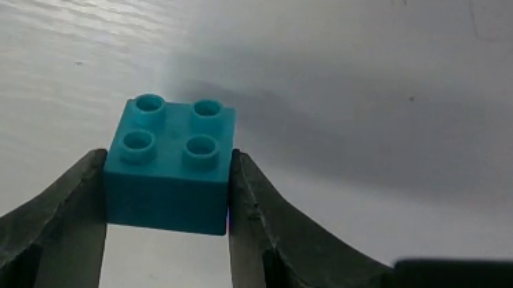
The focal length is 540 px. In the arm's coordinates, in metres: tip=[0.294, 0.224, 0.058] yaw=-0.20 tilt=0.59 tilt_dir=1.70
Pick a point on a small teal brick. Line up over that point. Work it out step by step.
Small teal brick: pixel (166, 172)
Spot straight below the gripper: (167, 164)
Offset right in the picture ≈ 0.005 m
Offset up in the picture ≈ 0.007 m
Picture right, in the arm's axes = (cos(yaw), sin(yaw)) = (cos(-0.20), sin(-0.20)) = (0.980, -0.199)
Picture up, in the arm's axes = (-sin(yaw), cos(yaw)) = (0.199, 0.980)
Move = offset right × picture right + offset up × picture up = 0.005 × (0.980, -0.199) + 0.007 × (0.199, 0.980) = (0.006, 0.006) m
Target = tip + move = (0.294, 0.224) + (0.006, 0.006) = (0.300, 0.230) m
Distance to move = √(0.006² + 0.006²) = 0.008 m
Already lined up (within 0.02 m)? 0.008 < 0.02, so yes
